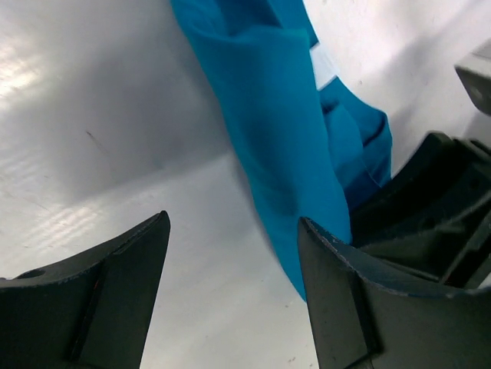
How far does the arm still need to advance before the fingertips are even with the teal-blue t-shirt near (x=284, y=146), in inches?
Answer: about 1.6 in
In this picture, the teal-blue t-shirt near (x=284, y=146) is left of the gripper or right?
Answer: right
